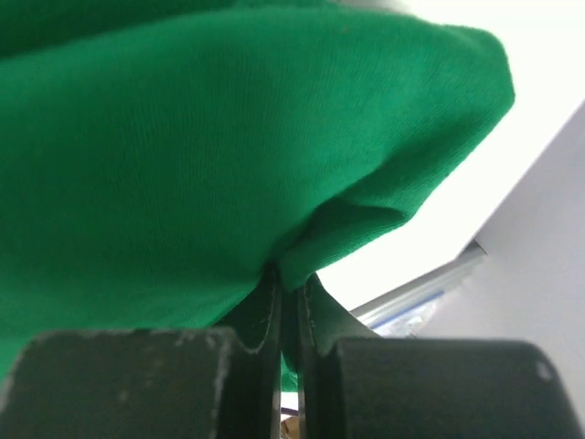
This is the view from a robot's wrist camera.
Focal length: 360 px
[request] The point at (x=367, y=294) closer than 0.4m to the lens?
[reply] Yep
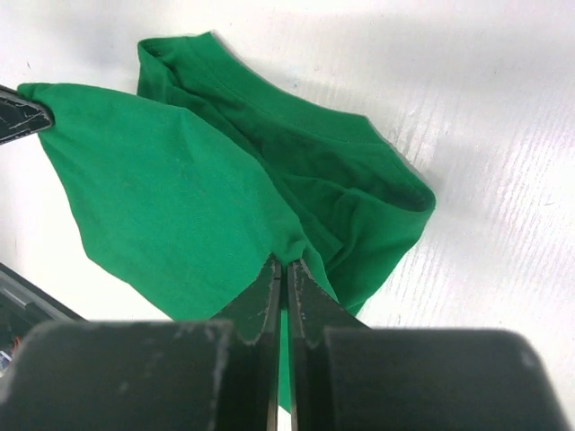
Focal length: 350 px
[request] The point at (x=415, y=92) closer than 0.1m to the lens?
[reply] Nope
